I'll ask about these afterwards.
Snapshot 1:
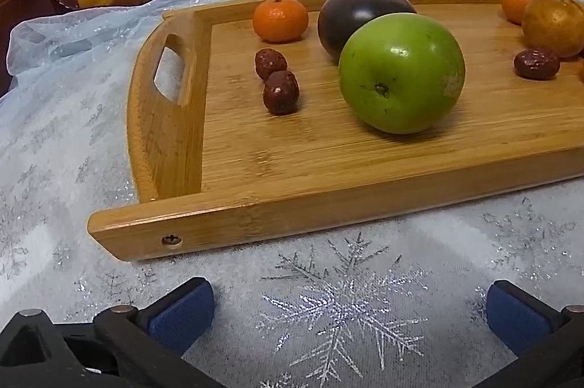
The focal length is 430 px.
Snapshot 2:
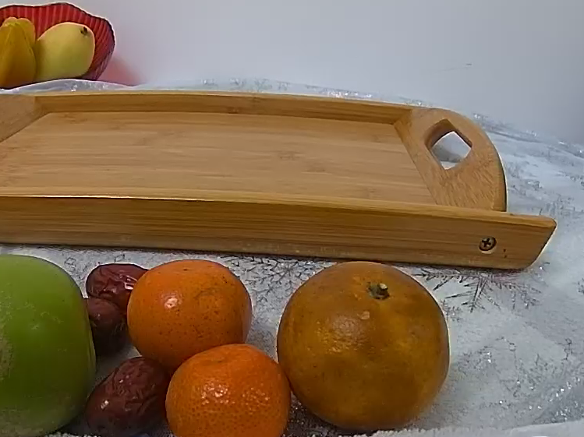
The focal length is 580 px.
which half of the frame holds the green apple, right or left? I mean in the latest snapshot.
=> Left.
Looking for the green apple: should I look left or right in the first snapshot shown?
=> Right.
